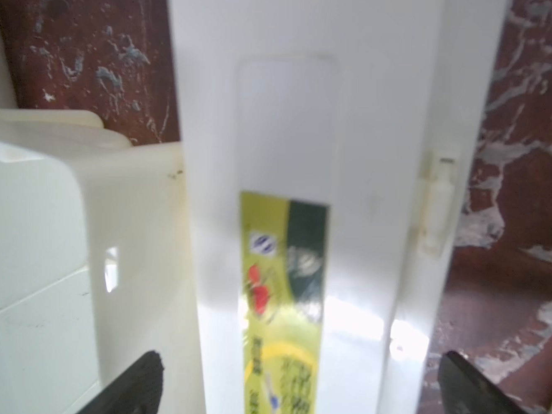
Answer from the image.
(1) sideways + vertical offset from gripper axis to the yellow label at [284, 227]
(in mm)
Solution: left by 5 mm, up by 42 mm
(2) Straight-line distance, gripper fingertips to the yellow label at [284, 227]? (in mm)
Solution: 45 mm
